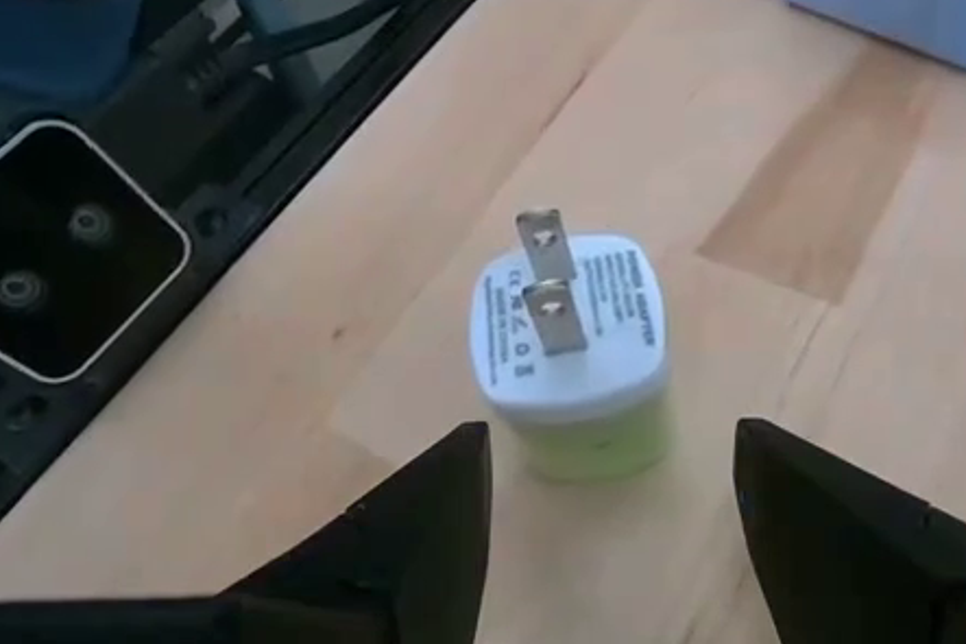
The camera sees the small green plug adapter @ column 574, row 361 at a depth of 11 cm.
